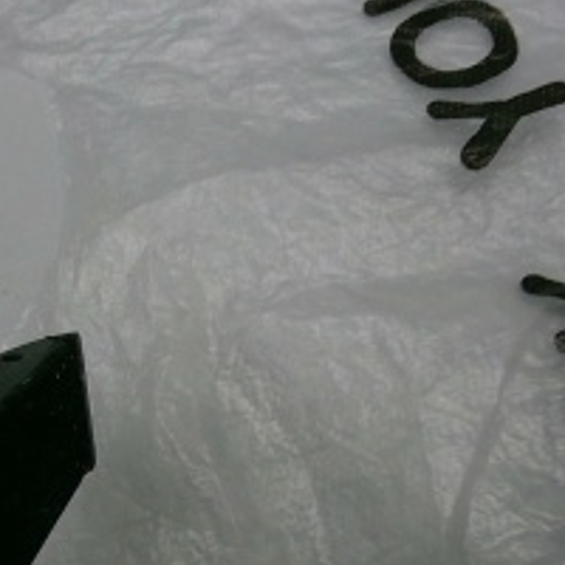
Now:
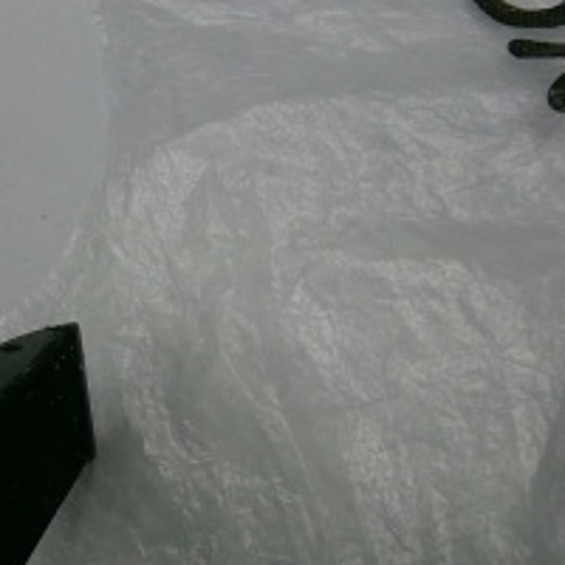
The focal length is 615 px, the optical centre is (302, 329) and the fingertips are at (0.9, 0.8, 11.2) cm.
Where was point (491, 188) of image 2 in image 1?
[413, 245]
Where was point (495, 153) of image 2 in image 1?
[416, 212]
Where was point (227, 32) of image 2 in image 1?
[169, 111]
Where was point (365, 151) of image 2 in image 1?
[294, 218]
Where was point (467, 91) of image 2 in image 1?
[387, 156]
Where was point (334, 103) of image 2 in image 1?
[265, 175]
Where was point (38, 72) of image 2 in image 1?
[1, 159]
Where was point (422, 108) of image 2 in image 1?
[345, 175]
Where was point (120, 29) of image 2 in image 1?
[73, 115]
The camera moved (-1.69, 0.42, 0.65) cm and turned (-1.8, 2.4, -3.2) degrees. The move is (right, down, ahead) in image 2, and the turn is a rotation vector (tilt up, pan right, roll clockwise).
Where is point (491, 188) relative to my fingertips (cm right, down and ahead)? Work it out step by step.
Same point in image 1: (413, 245)
Lens distortion: small
Without the rotation = (413, 245) rotated by (1.8, -2.4, 3.2) degrees = (392, 231)
Shift in x = 392 − 491 = -99 px
Pixels from centre = 392 − 302 = 90 px
Depth = (focal length × move right − pixels from centre × move ahead) / shift = (615 × (-1.69) − 90 × 0.65) / (-99) = (-1039.35 − 58.5) / (-99) = -1097.85 / (-99) = 11.1 cm
Right of the camera = (x − centre x) × depth / focal length = (491 − 302) × 11.1 / 615 = 3.4 cm
Down from the camera = (y − centre y) × depth / focal length = (188 − 329) × 11.1 / 615 = -2.5 cm
Offset = (right, down, depth) − fingertips = (3.4, -2.5, 11.1) − (0.9, 0.8, 11.2) = (2.5, -3.3, -0.1) cm
Between the fingers? no
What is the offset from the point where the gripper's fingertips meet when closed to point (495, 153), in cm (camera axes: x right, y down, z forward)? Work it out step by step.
Same point in image 1: (416, 212)
Lens distortion: small
Without the rotation = (416, 212) rotated by (1.8, -2.4, 3.2) degrees = (397, 199)
Shift in x = 397 − 495 = -98 px
Pixels from centre = 397 − 302 = 95 px
Depth = (focal length × move right − pixels from centre × move ahead) / shift = (615 × (-1.69) − 95 × 0.65) / (-98) = (-1039.35 − 61.75) / (-98) = -1101.1 / (-98) = 11.2 cm
Right of the camera = (x − centre x) × depth / focal length = (495 − 302) × 11.2 / 615 = 3.5 cm
Down from the camera = (y − centre y) × depth / focal length = (153 − 329) × 11.2 / 615 = -3.2 cm
Offset = (right, down, depth) − fingertips = (3.5, -3.2, 11.2) − (0.9, 0.8, 11.2) = (2.6, -4.0, 0.0) cm
Between the fingers? no
